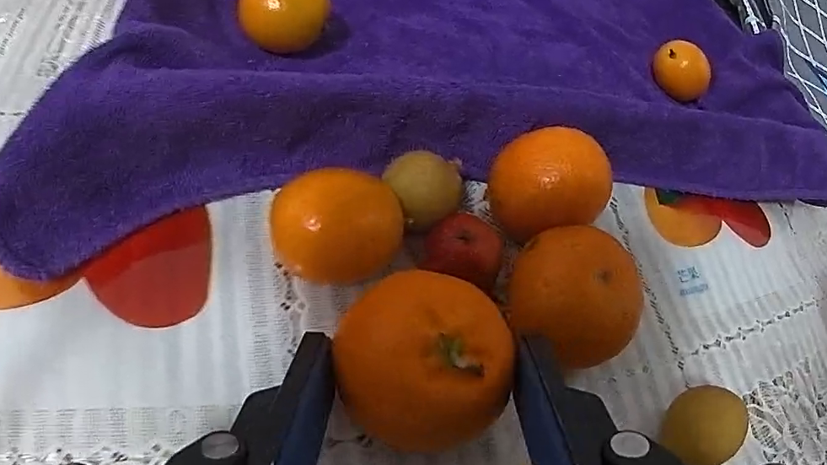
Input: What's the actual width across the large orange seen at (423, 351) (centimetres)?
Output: Around 3.8 centimetres.
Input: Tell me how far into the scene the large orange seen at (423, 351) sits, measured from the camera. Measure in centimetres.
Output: Around 10.1 centimetres.
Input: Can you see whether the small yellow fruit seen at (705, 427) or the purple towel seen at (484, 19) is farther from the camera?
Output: The purple towel.
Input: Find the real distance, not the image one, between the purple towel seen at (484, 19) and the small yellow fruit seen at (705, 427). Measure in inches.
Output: Around 8.0 inches.
